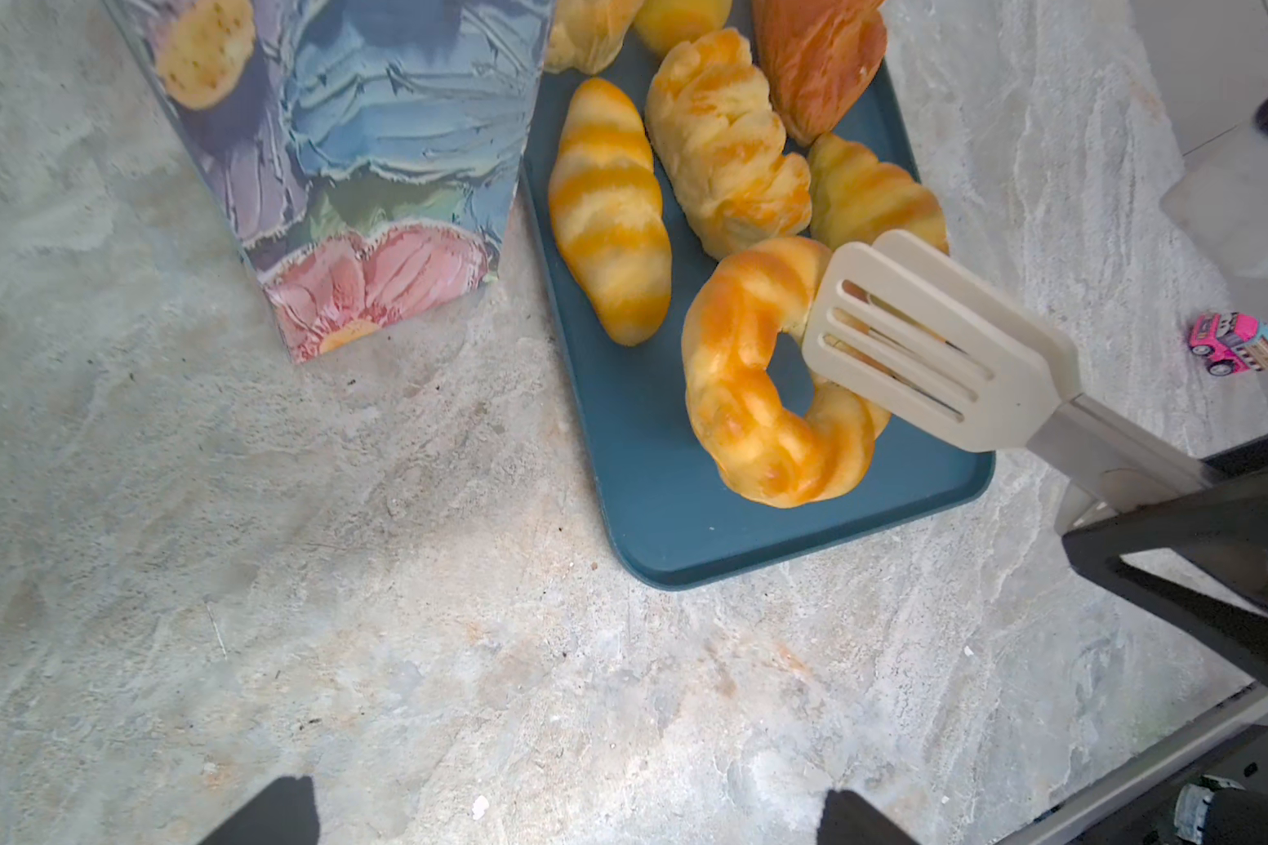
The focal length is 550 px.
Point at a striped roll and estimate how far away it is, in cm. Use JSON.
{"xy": [605, 215], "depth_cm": 26.8}
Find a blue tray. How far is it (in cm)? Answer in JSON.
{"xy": [660, 522], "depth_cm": 29.4}
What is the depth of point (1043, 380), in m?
0.179
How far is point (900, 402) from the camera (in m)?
0.205
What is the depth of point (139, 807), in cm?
22.0
